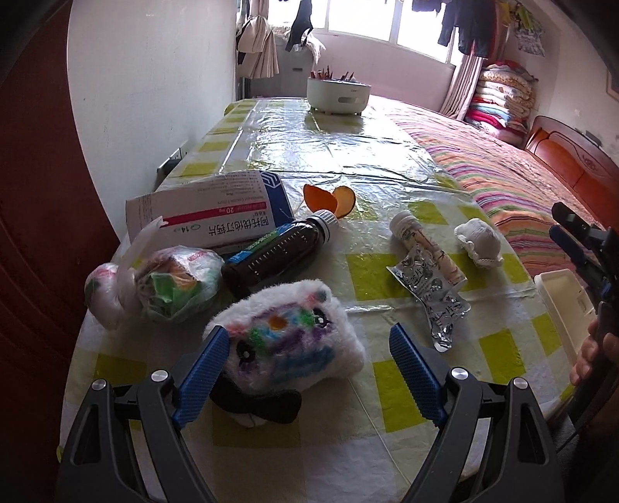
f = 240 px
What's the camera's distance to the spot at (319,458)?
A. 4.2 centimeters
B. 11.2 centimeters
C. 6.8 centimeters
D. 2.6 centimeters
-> B
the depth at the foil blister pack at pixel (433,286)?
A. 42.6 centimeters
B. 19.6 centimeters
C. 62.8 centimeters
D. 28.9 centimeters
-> B
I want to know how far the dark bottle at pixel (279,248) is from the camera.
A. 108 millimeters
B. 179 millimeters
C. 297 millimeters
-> B
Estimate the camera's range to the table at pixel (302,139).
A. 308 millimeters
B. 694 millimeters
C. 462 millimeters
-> C
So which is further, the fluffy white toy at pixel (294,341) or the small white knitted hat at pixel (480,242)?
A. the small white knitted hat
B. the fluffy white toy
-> A
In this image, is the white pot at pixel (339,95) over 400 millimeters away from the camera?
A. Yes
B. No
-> A
